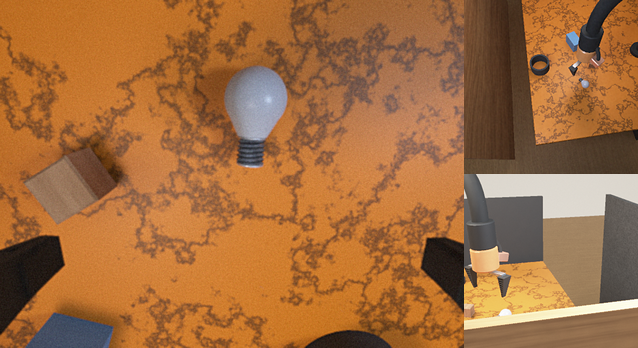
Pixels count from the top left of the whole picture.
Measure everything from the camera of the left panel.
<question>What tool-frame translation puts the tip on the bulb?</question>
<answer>0.7 centimeters to the right, 3.7 centimeters up, 7.1 centimeters forward</answer>
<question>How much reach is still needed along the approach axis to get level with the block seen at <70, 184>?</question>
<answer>6.9 centimeters</answer>
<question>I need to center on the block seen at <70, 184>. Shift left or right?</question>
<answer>left</answer>
